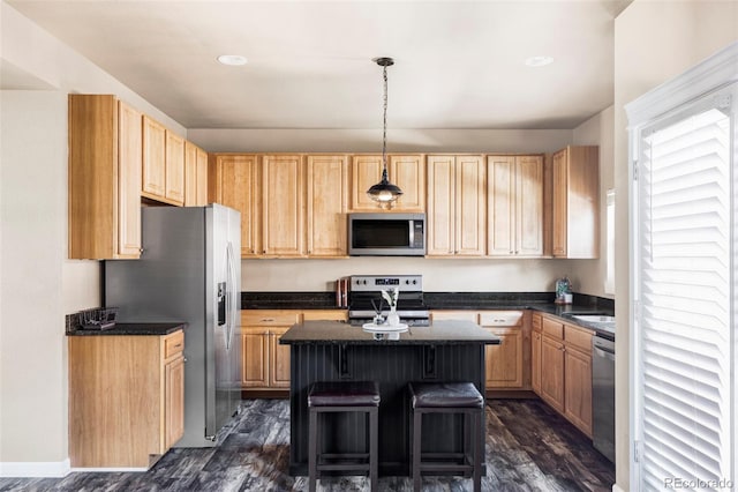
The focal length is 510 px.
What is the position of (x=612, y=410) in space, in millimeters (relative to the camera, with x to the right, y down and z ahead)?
(1539, 1037, 3211)

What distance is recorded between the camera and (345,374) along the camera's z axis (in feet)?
10.7

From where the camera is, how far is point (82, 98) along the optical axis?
128 inches

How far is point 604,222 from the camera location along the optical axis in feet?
15.4

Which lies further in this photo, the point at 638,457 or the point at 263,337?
the point at 263,337

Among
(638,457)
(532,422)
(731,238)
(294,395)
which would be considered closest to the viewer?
(731,238)

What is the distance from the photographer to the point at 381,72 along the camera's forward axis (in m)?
3.70

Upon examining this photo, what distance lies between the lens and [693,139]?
2.05 meters

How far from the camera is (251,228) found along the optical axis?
5078 millimetres

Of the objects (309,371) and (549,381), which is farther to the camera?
(549,381)

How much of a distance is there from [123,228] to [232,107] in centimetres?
178

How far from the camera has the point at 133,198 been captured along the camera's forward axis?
11.3 ft

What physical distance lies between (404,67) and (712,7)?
1.98m

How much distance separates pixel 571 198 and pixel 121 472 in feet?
13.9

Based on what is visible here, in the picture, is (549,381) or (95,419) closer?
(95,419)

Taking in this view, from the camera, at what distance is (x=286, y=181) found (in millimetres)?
5094

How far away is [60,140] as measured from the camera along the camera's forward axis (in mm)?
3207

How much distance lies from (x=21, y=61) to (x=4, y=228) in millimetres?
1039

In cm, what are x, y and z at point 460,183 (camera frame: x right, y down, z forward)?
(92, -63, 512)

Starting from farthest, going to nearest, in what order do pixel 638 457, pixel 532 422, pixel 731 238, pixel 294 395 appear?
pixel 532 422
pixel 294 395
pixel 638 457
pixel 731 238

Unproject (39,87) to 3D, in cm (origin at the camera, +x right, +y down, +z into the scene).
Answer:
(-204, -98, 315)

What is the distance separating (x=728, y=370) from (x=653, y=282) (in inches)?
23.1

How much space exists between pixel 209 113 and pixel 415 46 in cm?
246
